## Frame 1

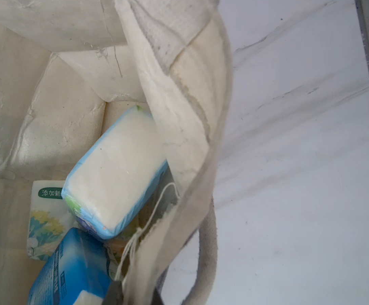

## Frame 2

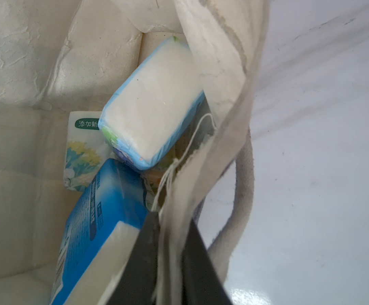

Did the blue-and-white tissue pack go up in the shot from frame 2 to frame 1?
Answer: no
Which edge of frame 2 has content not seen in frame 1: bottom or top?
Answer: bottom
